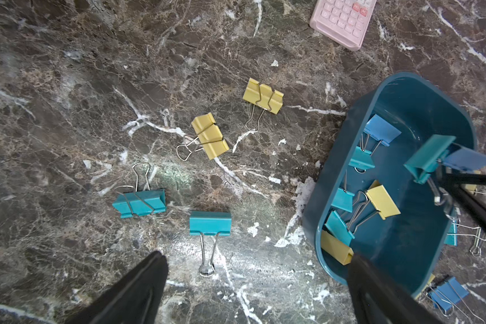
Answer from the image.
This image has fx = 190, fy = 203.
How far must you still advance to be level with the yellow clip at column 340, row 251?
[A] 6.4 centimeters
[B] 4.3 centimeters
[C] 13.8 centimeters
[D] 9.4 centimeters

[D]

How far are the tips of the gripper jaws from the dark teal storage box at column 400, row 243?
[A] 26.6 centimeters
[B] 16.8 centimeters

[A]

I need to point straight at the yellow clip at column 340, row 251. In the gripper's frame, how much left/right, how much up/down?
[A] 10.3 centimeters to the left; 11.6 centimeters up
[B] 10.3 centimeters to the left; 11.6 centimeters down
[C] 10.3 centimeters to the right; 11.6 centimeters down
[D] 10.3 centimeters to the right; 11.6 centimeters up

[C]

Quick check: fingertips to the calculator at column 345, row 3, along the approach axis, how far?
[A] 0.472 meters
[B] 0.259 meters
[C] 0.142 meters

[B]

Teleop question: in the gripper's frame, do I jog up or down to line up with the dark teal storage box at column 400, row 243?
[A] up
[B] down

[B]

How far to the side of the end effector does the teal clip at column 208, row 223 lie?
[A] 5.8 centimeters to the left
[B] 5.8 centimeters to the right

[A]

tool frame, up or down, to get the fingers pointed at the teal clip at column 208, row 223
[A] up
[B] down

[B]

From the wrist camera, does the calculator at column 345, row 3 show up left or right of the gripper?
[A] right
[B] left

[A]

